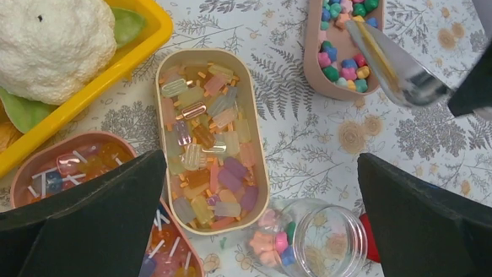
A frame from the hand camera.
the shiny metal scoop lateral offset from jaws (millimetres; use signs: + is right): 115
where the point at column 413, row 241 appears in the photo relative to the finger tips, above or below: below
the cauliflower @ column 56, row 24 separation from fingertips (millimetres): 221
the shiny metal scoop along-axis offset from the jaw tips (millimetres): 105
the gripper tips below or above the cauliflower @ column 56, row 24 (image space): below
